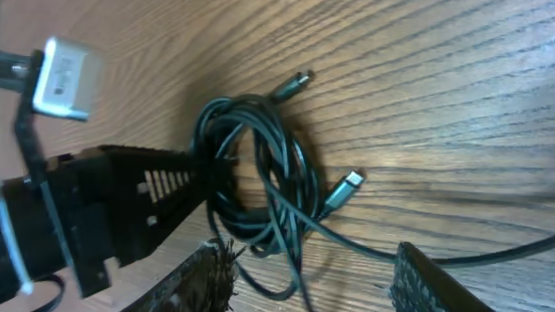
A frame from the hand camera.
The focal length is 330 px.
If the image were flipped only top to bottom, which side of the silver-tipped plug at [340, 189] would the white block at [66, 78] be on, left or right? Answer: left
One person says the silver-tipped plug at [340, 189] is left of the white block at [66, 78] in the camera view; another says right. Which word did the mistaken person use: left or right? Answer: left
